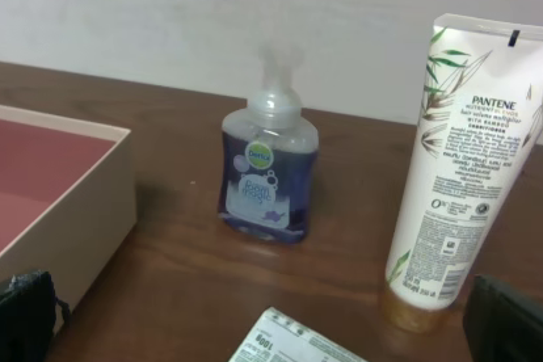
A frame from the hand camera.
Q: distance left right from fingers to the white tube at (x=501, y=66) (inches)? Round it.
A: right 5 in
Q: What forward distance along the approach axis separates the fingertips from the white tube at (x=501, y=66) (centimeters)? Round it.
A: 15 cm
